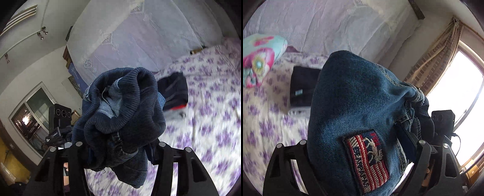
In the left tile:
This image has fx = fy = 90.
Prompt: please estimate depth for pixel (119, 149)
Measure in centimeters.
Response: 8 cm

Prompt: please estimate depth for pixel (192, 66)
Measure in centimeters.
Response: 45 cm

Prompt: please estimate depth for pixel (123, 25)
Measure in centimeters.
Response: 61 cm

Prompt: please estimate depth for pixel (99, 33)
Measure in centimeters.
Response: 77 cm

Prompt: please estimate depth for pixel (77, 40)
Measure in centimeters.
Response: 97 cm

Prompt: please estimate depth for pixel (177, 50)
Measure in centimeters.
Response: 51 cm

